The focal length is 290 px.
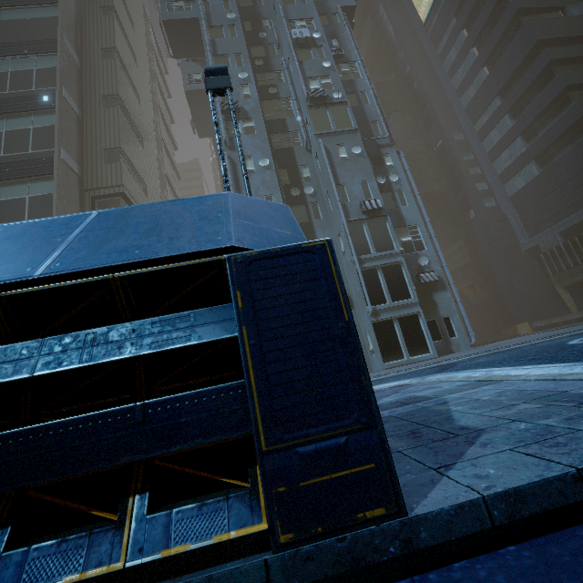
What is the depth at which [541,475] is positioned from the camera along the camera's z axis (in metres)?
1.16

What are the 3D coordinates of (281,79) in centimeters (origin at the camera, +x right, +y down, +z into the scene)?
(-81, -1635, 2250)

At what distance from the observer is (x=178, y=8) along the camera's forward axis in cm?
2428

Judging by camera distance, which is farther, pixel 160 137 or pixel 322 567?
pixel 160 137

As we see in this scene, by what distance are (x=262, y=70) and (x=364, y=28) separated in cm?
3669

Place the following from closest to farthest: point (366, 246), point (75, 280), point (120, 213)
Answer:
point (75, 280) < point (120, 213) < point (366, 246)

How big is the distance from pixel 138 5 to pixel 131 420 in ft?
195

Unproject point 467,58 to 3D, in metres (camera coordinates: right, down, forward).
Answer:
(19.23, -25.39, 31.80)

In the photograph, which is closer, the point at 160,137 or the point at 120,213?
the point at 120,213

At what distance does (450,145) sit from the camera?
32469mm

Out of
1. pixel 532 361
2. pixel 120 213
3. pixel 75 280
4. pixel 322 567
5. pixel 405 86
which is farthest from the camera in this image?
pixel 405 86

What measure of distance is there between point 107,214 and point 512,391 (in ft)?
12.8

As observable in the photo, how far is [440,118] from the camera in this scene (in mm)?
33625

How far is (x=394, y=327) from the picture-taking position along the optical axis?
51.0 ft

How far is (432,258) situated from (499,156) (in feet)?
68.7

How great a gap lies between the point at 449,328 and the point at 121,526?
19.0m

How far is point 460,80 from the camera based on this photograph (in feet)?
109

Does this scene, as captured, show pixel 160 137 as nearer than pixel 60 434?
No

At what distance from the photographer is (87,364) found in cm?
120

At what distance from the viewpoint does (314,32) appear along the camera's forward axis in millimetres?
21781

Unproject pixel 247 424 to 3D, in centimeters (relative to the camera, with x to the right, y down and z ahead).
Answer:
(-18, 53, 116)

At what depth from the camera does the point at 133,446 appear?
1115 millimetres

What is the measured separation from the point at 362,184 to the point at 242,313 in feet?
61.6
